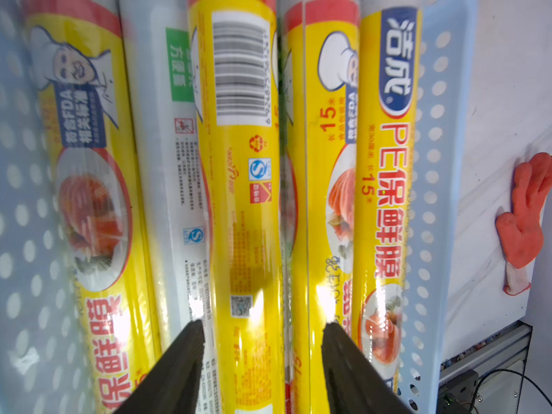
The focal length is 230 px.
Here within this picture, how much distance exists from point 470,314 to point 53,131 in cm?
54.3

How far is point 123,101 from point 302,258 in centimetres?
12.3

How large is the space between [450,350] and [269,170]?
1.483 feet

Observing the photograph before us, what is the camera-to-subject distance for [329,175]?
4.87 inches

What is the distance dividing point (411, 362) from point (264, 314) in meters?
0.183

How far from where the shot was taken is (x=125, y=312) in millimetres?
127

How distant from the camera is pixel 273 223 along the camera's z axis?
11.2 centimetres

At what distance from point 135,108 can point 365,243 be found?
0.505ft

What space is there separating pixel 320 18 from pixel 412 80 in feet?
0.214

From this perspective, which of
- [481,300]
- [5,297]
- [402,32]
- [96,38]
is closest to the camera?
[5,297]

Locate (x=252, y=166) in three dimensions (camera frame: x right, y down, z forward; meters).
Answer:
(-0.011, -0.017, 0.102)

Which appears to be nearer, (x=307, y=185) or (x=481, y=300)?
(x=307, y=185)

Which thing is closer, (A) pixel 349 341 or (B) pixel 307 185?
(A) pixel 349 341

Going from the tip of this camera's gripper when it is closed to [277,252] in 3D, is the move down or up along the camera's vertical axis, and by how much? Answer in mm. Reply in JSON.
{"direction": "up", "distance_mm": 28}

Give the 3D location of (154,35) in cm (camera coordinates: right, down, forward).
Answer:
(-5.9, -7.9, 11.0)

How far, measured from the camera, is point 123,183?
119mm

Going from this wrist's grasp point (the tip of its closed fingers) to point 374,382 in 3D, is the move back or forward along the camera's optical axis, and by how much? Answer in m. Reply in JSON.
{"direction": "back", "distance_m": 0.028}

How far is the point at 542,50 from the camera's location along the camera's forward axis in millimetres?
365

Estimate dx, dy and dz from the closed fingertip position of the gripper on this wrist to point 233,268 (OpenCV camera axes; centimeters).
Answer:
(-1.6, -2.3, 1.1)

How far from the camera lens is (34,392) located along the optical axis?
3.67 inches

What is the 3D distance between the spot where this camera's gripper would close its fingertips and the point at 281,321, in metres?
0.031

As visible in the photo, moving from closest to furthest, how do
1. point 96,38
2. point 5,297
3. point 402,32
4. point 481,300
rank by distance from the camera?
point 5,297 < point 96,38 < point 402,32 < point 481,300

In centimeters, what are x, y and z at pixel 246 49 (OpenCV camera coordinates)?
(-1.2, -6.2, 9.6)

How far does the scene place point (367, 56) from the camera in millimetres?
136

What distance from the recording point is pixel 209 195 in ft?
0.351

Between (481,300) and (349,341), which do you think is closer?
(349,341)

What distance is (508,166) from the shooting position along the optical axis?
0.373 metres
